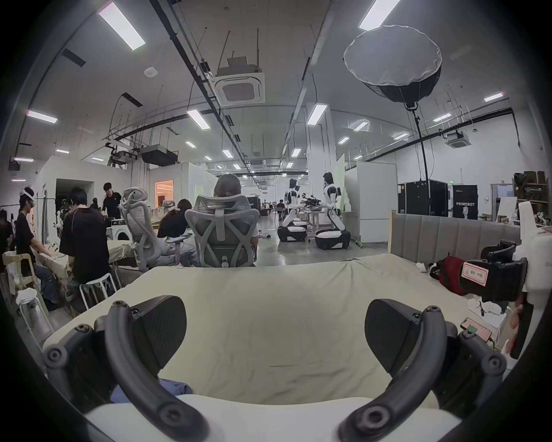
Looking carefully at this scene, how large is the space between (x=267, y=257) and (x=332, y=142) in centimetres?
520.5

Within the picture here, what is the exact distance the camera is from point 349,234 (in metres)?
2.980

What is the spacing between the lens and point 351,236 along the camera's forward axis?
3553mm

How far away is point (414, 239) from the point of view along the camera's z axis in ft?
2.953

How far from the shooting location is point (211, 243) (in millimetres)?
1158

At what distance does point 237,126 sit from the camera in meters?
6.412

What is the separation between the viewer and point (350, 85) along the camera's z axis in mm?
3789

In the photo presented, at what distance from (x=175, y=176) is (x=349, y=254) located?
7.008 meters

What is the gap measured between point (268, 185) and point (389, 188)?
557.2cm

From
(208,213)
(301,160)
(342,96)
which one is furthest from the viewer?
(301,160)

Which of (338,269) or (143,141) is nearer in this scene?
(338,269)

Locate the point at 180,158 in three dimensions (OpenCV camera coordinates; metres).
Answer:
(-4.410, -2.906, 6.353)

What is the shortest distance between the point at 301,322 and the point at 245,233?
0.782 metres

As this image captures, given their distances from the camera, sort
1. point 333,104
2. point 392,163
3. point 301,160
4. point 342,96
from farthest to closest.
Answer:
point 301,160 → point 333,104 → point 342,96 → point 392,163

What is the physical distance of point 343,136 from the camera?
6386 millimetres

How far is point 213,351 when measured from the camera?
14.86 inches

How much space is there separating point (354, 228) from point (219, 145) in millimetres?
6730

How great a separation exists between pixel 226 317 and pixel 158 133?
313.89 inches

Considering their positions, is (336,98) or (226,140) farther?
(226,140)

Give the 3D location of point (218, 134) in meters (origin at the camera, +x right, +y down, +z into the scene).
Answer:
(-2.565, -3.821, 6.251)

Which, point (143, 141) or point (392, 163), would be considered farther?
point (143, 141)

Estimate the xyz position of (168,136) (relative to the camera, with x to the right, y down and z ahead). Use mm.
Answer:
(-4732, -3741, 5530)

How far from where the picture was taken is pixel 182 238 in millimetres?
1489
